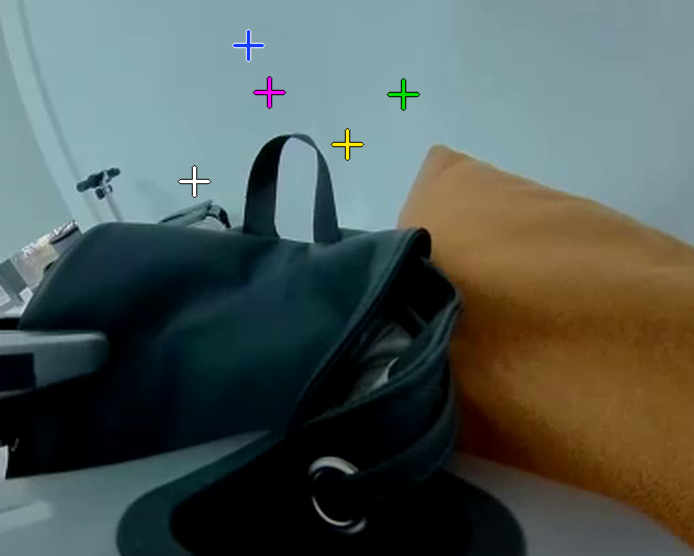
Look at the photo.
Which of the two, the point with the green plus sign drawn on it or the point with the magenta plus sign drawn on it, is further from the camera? The point with the magenta plus sign drawn on it
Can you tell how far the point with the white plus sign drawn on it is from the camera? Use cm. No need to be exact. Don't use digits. Ninety-four centimetres
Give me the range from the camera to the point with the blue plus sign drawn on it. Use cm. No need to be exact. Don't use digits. Seventy-seven centimetres
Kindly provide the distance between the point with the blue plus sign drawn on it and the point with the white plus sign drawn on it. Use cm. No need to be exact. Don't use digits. Fifty-one centimetres
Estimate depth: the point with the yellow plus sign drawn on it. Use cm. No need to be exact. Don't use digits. Eighty-six centimetres
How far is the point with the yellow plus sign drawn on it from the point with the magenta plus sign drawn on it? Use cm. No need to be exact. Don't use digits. Thirty-four centimetres
